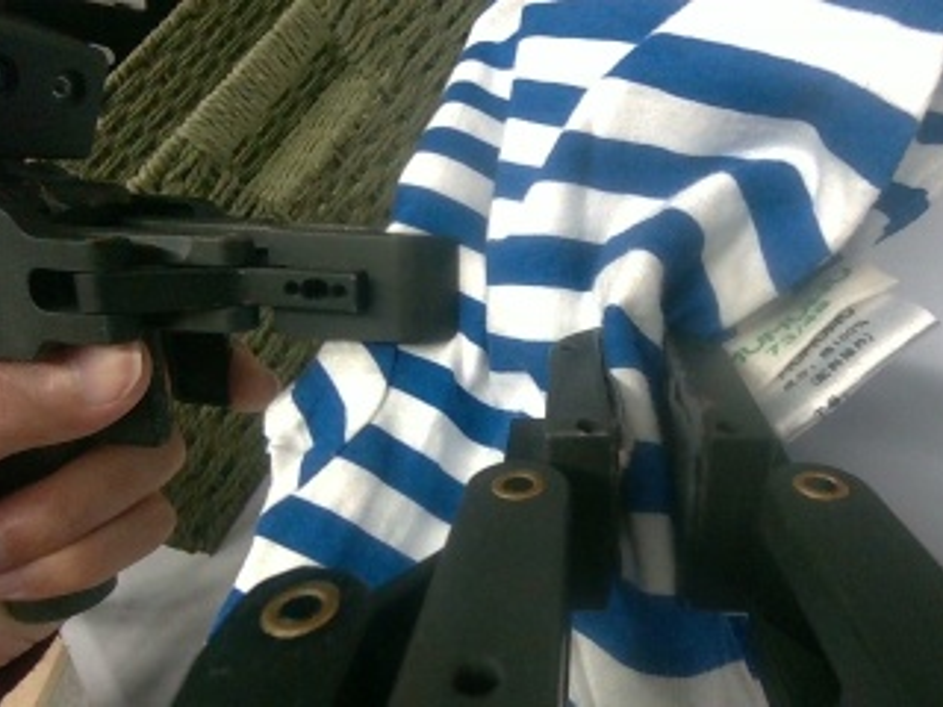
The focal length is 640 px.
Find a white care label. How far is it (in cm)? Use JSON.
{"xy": [826, 334], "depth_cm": 9.8}
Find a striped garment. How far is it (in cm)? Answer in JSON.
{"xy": [676, 142], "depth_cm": 9.4}
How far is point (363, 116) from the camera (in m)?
0.316
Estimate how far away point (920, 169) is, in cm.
10.5
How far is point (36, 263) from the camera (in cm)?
11.9
